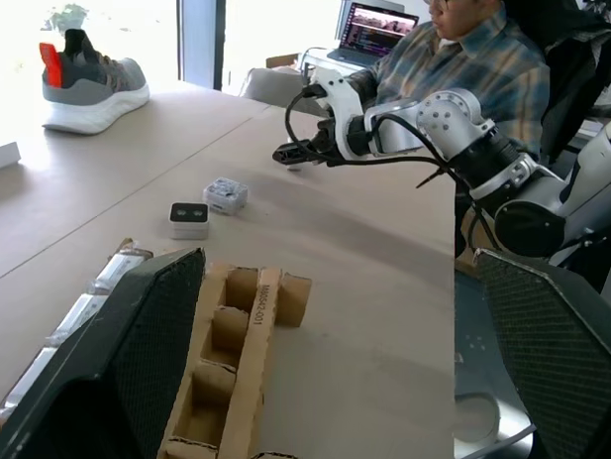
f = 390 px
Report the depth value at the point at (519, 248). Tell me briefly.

It's roughly 0.379 m from the lens.

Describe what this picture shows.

A robot arm reaches over a light-coloured table holding a sneaker, small white boxes and a divided cardboard tray, while a person in a plaid shirt sits behind it near a laptop.

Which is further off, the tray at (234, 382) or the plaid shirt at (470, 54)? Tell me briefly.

The plaid shirt is further.

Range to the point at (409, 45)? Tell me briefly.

Its depth is about 1.194 m.

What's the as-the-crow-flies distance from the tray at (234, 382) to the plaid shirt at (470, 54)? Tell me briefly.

Estimated: 1.050 m.

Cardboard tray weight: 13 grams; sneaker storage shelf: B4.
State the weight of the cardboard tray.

The cardboard tray weighs 13 grams.

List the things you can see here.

A sneaker, small white boxes, a cardboard divided tray, a robot arm, black gripper fingers, a laptop, a table and a person in a plaid shirt.

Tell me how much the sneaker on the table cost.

Can't tell from the photo.

